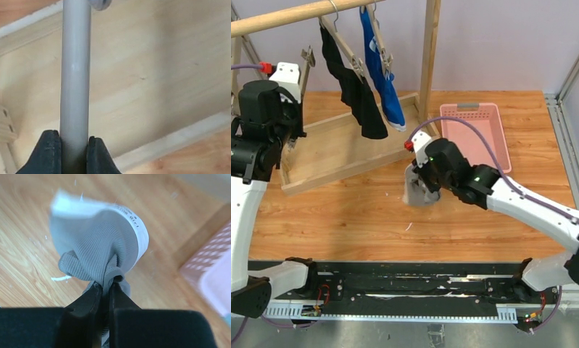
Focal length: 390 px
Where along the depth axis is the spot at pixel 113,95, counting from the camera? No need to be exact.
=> Approximately 53 centimeters.
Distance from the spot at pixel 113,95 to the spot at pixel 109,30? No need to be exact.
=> Approximately 9 centimeters.
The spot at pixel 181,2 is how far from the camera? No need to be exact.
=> Approximately 56 centimeters.
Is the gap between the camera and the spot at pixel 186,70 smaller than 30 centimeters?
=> No.
